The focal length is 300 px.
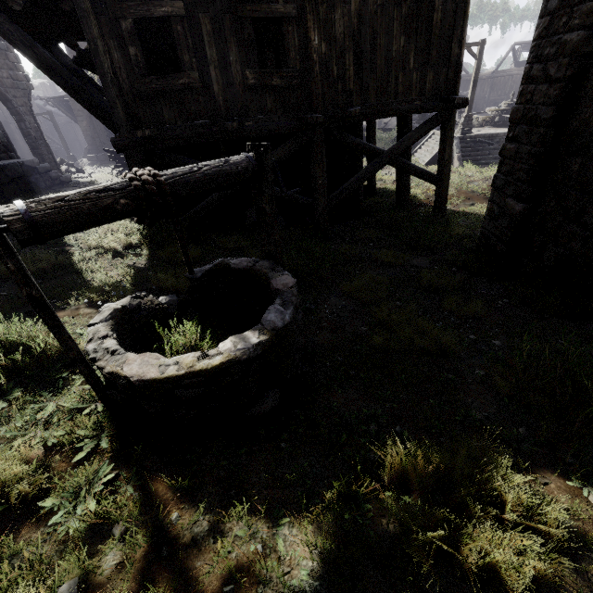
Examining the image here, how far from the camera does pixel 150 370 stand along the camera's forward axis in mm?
2154

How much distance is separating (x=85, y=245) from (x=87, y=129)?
31.1 metres

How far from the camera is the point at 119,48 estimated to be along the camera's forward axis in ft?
19.4

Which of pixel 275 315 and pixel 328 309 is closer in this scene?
pixel 275 315

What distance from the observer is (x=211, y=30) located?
6312mm

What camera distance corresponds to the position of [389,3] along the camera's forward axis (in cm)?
723

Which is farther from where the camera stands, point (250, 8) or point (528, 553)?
point (250, 8)

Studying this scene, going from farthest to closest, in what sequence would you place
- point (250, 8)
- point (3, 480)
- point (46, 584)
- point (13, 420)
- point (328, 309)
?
point (250, 8) → point (328, 309) → point (13, 420) → point (3, 480) → point (46, 584)

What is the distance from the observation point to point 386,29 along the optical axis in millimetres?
7465

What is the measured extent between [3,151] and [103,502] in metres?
18.7

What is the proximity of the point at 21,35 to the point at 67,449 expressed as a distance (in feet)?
31.9

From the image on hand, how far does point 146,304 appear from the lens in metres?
3.40

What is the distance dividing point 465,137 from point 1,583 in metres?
23.9

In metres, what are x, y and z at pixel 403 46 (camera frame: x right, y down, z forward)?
(2.82, -6.58, 7.81)

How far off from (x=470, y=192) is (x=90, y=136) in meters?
33.8

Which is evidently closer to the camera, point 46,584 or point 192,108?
point 46,584

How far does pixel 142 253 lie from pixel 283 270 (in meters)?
4.64

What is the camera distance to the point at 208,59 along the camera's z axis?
6.52m

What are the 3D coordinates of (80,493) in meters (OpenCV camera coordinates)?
(-1.41, 1.28, 1.93)

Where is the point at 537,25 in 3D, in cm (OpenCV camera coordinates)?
(446, -501, 548)

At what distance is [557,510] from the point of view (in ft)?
6.16

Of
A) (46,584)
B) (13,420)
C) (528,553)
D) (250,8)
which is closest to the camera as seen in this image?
(46,584)

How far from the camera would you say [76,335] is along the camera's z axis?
3.65m
